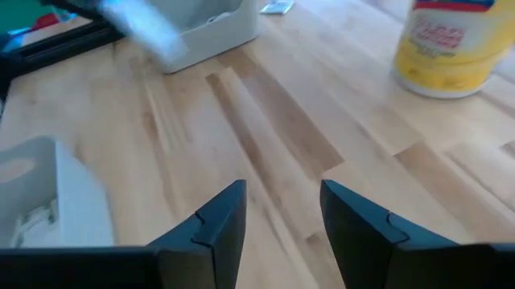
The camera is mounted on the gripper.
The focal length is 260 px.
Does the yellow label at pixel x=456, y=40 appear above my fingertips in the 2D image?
Yes
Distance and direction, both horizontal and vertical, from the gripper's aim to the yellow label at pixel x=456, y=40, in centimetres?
Right 17.3 centimeters, up 6.2 centimeters
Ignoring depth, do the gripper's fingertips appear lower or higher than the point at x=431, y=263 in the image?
Higher
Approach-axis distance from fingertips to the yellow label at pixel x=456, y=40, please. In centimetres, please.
16.9 centimeters
